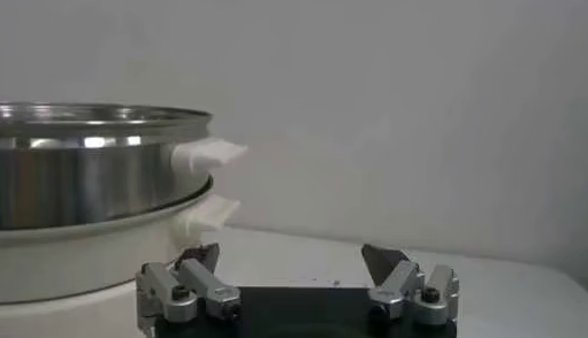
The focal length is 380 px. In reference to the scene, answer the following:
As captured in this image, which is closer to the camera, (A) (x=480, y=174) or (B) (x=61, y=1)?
(A) (x=480, y=174)

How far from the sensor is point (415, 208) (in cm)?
62.8

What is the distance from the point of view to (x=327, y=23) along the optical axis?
58.5 cm

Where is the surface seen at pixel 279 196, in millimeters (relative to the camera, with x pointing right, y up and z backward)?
(-27, -47, -657)

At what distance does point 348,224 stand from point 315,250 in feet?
0.23

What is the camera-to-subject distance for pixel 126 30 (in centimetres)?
65.6

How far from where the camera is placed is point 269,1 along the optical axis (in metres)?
0.60

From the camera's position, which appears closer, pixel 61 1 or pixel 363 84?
pixel 363 84

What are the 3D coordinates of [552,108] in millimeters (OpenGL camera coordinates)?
(377, 88, -564)

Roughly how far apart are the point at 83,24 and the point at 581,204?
888 millimetres

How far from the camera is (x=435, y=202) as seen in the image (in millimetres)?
620

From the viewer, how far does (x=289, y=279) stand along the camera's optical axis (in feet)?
1.77

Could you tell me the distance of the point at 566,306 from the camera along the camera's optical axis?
55.0cm

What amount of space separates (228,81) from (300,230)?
0.29m

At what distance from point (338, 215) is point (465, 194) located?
203 mm

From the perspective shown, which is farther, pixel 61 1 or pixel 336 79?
pixel 61 1

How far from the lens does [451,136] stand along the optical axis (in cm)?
58.4
